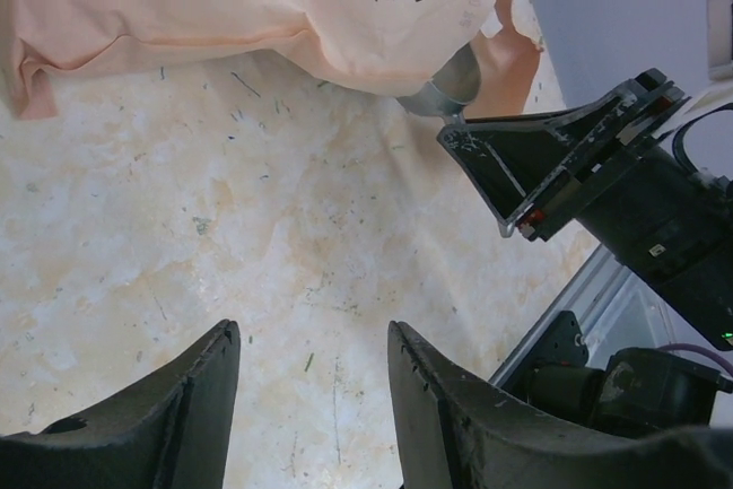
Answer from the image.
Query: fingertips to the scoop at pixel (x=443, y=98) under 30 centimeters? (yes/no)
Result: Yes
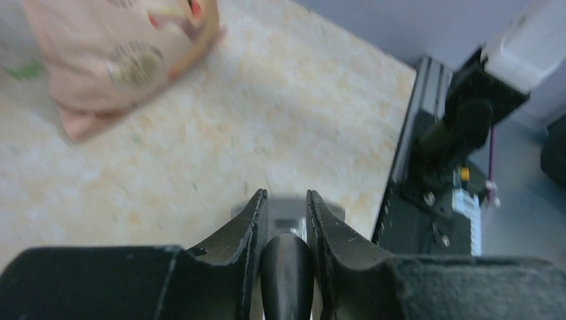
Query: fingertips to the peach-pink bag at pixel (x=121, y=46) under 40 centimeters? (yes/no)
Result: Yes
